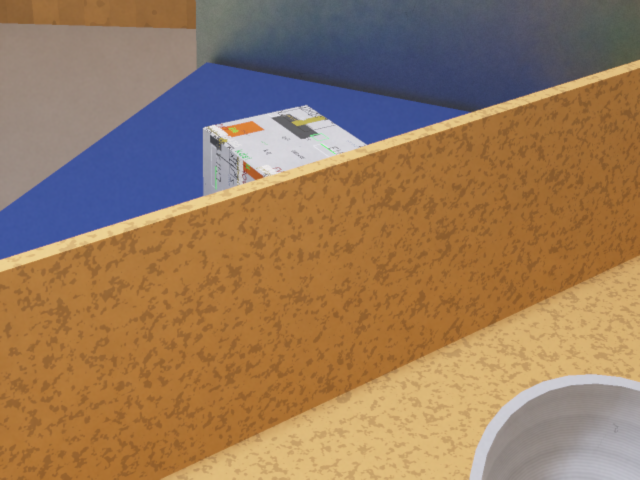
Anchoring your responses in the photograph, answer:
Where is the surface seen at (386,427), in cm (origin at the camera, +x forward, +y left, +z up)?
(48.7, -2.9, -8.1)

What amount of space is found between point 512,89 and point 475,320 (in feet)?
0.921

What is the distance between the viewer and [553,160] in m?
0.533

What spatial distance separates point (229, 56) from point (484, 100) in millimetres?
197

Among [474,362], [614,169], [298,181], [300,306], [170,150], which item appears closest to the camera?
[298,181]

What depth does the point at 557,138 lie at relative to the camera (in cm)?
52.8

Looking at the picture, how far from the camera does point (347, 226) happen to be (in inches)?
18.12

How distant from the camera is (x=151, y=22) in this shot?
3.539m

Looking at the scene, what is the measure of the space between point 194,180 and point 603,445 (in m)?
0.409

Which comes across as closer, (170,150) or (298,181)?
(298,181)

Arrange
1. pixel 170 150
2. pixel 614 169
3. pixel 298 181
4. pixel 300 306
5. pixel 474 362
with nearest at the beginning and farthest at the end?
1. pixel 298 181
2. pixel 300 306
3. pixel 474 362
4. pixel 614 169
5. pixel 170 150

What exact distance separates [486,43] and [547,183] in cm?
26.0

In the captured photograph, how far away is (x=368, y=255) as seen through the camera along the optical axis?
18.76 inches

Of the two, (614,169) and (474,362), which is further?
(614,169)

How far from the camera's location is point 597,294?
0.587 meters

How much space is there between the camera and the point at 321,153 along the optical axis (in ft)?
1.838

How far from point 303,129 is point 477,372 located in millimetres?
156

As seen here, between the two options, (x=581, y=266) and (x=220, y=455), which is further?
(x=581, y=266)

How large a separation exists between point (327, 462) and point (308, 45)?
42.9 centimetres

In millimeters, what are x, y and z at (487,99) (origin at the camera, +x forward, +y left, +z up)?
(793, -117, 98)

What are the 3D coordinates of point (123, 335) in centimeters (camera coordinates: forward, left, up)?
(40.8, 7.1, -3.4)

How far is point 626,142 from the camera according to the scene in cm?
56.7

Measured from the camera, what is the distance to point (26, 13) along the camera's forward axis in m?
3.512
